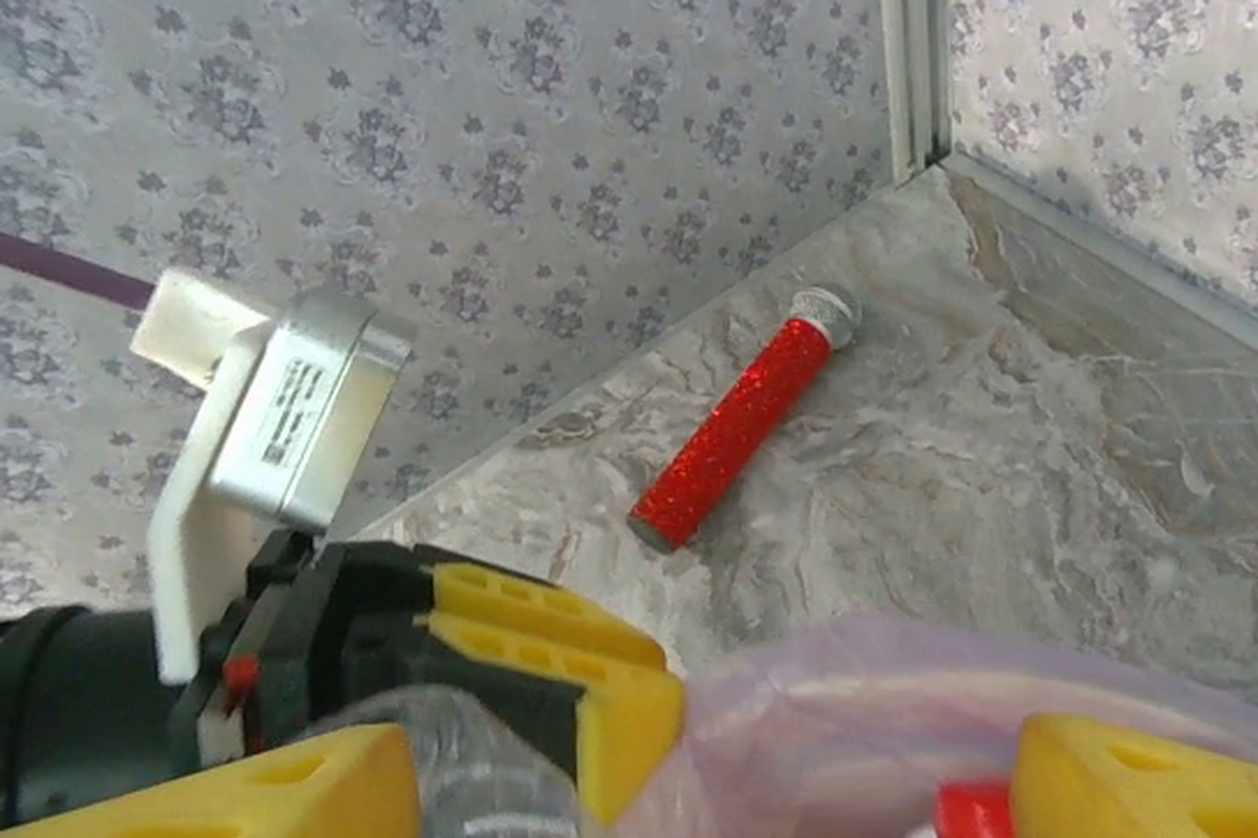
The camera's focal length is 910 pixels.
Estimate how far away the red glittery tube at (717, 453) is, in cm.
63.3
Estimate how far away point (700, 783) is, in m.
0.219
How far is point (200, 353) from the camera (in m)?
0.191
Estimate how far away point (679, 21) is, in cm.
61.5
